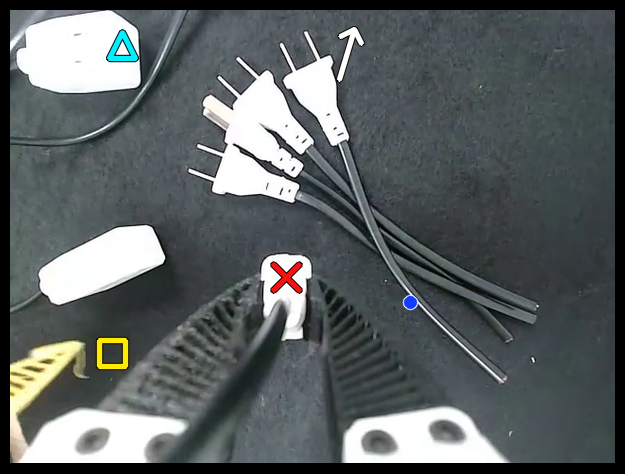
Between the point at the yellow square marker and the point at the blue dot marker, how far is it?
Best guess: 14.9 centimeters.

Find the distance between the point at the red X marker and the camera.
The camera is 12.8 centimeters from the point at the red X marker.

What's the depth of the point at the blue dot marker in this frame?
Somewhere near 20.4 centimeters.

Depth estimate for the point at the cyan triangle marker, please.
Approximately 19.5 centimeters.

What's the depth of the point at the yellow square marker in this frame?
Around 21.3 centimeters.

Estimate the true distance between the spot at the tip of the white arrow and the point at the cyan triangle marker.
That's roughly 10.6 centimeters.

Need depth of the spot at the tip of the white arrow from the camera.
About 20.0 centimeters.

